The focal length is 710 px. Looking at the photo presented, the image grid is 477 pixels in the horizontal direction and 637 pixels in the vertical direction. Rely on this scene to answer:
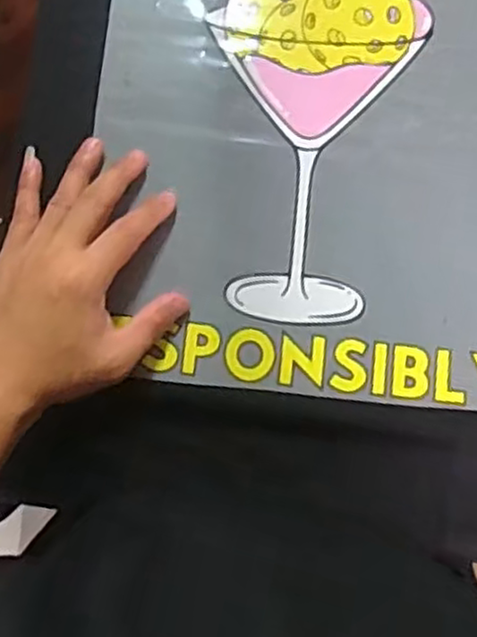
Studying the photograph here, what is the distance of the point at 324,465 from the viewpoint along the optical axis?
0.464m

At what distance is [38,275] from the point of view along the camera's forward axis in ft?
1.376

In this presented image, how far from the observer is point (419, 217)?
0.461m

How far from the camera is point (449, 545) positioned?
475 millimetres

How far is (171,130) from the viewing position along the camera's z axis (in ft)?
1.541

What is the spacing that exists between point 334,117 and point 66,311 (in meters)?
0.214

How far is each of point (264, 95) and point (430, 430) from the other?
242mm

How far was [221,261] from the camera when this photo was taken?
46.7 cm

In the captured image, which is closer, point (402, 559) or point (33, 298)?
point (33, 298)

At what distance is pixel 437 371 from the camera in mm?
463

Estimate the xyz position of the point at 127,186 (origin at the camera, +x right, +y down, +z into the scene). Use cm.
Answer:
(-7.2, -8.6, 45.2)

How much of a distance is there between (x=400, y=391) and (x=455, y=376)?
3.6 cm

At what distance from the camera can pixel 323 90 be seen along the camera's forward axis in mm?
465

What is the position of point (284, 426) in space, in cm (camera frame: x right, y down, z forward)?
(2.8, 6.5, 46.5)

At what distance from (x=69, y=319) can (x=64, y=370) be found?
0.030 m

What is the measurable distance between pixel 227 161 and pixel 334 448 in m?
0.196

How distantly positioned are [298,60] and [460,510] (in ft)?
1.010

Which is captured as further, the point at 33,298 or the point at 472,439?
the point at 472,439

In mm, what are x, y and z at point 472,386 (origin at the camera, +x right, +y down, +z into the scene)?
(146, 41, 463)

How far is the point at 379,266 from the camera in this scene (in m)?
0.463
